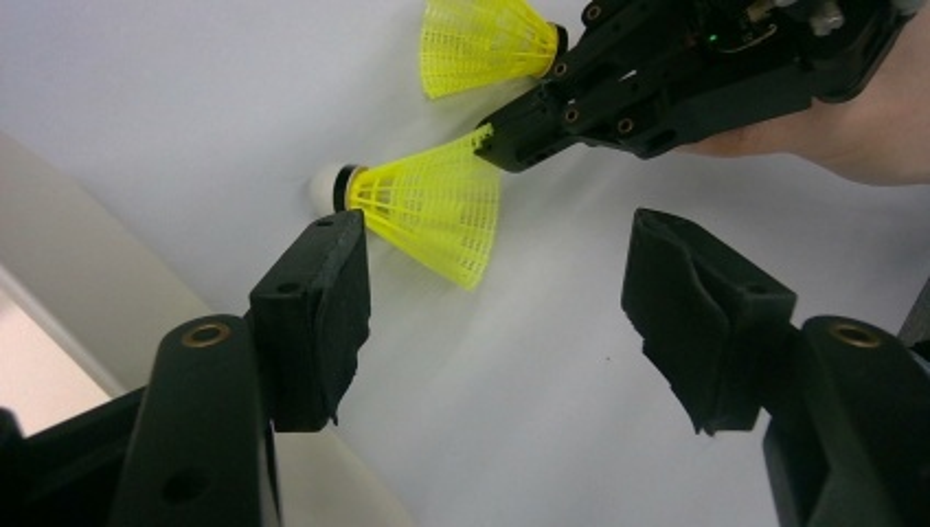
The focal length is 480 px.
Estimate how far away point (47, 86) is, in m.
0.217
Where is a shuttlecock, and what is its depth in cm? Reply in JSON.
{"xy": [490, 40], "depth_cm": 22.0}
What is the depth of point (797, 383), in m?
0.068
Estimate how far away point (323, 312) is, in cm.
7.8
